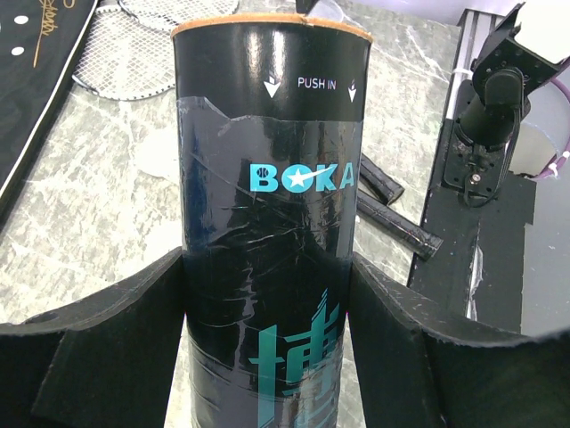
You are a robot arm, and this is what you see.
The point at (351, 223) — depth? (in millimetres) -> 120mm.
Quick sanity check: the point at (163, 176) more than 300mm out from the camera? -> Yes.
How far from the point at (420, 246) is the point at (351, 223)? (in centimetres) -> 28.9cm.
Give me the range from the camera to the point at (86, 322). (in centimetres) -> 7.3cm.
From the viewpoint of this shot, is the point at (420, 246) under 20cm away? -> No.
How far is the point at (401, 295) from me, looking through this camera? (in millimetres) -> 95mm.
